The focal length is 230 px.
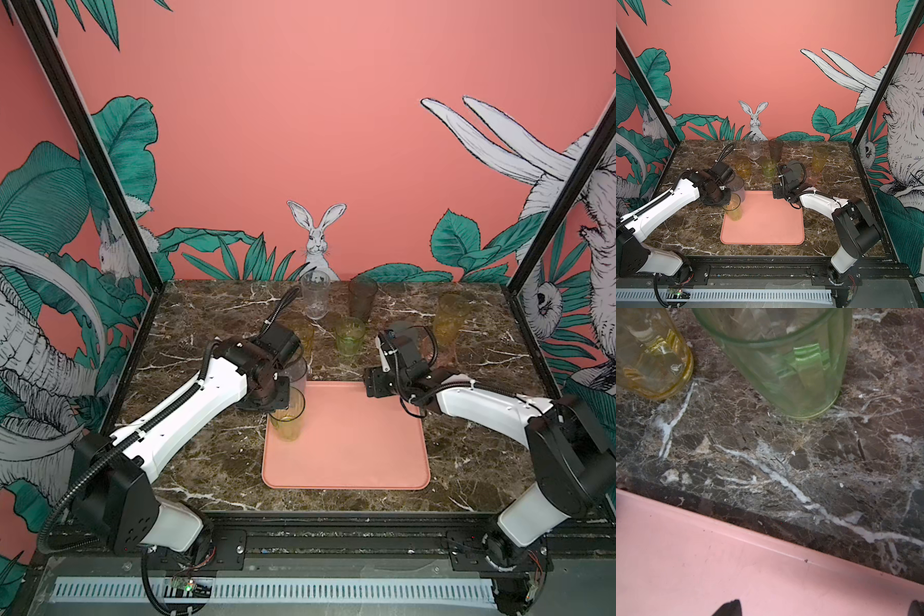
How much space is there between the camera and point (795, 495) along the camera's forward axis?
0.588 ft

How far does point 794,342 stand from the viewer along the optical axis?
107mm

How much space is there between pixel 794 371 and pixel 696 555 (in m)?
0.145

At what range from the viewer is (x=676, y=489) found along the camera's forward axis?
215mm

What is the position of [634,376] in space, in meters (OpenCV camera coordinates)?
(-0.100, -0.060, 0.213)

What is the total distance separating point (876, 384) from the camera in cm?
18.2

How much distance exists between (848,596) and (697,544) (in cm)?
12.0

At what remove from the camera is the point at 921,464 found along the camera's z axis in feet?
0.500

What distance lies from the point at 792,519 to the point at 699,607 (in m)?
0.089

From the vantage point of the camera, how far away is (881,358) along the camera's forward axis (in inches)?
7.33

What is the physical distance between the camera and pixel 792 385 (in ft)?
0.459

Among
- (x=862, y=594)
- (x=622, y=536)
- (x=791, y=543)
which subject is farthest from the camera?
(x=622, y=536)

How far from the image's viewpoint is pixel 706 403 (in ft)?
0.756

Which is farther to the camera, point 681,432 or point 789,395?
point 681,432

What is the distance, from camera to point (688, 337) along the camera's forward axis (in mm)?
260

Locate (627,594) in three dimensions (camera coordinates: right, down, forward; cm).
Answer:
(-10.6, 9.7, 20.0)

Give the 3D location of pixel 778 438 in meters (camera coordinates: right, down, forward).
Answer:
(0.008, -0.017, 0.198)

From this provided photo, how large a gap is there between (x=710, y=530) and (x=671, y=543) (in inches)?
1.29

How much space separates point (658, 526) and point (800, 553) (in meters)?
0.119

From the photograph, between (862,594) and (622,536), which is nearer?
(862,594)

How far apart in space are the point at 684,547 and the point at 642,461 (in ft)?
0.285

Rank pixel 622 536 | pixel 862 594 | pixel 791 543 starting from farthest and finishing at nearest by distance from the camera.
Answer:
pixel 622 536 → pixel 791 543 → pixel 862 594

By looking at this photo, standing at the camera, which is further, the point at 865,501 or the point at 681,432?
the point at 681,432
